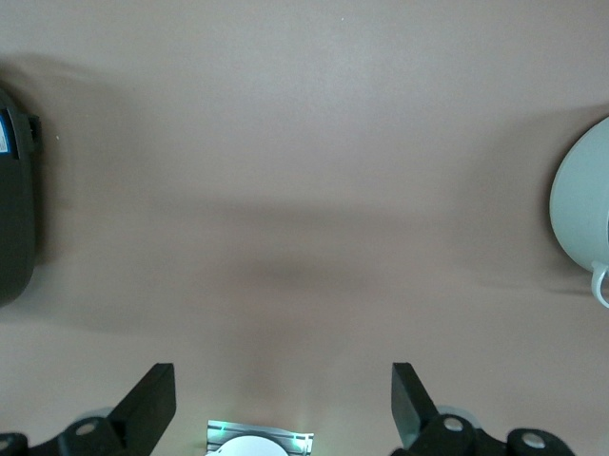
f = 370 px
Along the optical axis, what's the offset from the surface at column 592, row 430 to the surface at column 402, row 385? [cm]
-53.5 cm
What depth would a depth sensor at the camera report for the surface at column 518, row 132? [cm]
51.4 cm
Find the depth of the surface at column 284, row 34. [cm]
48.4 cm
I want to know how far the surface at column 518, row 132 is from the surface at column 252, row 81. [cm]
37.7 cm
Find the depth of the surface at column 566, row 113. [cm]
50.4 cm
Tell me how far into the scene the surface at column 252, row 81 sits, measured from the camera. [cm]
50.3 cm
